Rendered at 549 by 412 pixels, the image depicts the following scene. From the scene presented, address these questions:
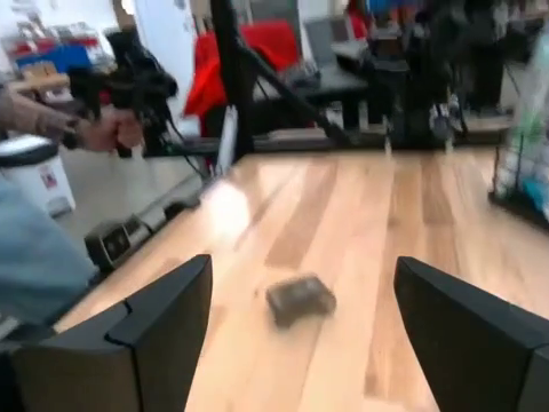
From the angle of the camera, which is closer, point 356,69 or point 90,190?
point 356,69

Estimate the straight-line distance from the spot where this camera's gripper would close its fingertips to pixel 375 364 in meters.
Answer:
0.224

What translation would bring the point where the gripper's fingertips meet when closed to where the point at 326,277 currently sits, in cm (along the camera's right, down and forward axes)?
(4.7, 5.8, 29.1)

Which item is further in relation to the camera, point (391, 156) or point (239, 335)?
point (391, 156)

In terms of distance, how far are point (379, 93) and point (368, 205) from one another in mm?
716

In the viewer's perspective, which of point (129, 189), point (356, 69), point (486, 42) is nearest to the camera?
point (486, 42)

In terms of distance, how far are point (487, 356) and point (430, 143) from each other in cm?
70.1

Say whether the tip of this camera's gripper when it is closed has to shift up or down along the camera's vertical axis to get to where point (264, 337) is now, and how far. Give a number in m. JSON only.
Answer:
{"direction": "down", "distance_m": 0.100}

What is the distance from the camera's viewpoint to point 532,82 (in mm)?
428

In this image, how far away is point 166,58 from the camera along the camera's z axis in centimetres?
424.9

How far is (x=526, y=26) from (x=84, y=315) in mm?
644

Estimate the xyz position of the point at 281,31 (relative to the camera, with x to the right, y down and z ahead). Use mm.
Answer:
(34, -811, 1723)

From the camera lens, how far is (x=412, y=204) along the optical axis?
52.3 centimetres

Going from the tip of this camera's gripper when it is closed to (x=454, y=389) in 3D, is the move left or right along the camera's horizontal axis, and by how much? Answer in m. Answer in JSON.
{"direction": "right", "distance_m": 0.029}

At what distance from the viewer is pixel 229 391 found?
0.288m

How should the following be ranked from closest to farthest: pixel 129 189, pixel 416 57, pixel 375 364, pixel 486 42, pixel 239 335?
pixel 375 364 < pixel 239 335 < pixel 486 42 < pixel 416 57 < pixel 129 189

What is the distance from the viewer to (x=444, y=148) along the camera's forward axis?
694mm

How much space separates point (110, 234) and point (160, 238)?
3.36 inches

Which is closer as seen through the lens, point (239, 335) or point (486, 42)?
point (239, 335)

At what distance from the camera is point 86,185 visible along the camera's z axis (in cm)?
344.2

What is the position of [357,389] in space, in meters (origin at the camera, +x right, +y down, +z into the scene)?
(0.062, 0.137, 0.276)

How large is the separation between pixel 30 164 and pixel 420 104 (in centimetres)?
278.1

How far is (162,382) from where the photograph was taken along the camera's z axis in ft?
0.233

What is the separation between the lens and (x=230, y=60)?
739mm

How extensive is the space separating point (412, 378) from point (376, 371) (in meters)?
0.026

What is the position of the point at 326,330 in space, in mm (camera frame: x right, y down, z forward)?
(47, 111, 332)

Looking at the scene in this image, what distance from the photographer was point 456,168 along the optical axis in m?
0.610
